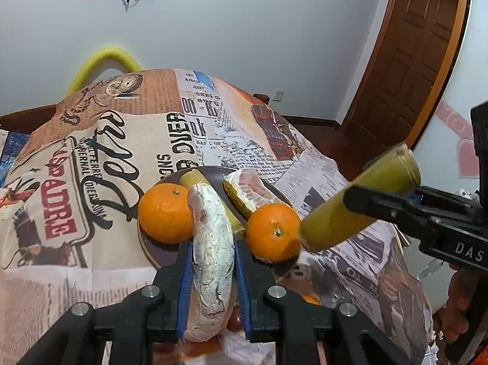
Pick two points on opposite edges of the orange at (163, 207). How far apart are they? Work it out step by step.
Actual size ≈ 6.2 cm
Edge pixels: (160, 184), (169, 244)
Size in pixels = sqrt((169 - 160)^2 + (244 - 184)^2) = 61 px
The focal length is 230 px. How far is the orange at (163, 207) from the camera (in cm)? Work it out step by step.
Depth = focal length * actual size / size in pixels = 230 * 6.2 / 61 = 23.4 cm
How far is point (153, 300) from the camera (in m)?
0.07
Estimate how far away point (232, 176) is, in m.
0.32
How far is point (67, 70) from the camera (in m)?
1.01
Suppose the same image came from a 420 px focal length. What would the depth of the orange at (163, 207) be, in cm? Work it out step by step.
Depth = focal length * actual size / size in pixels = 420 * 6.2 / 61 = 42.7 cm
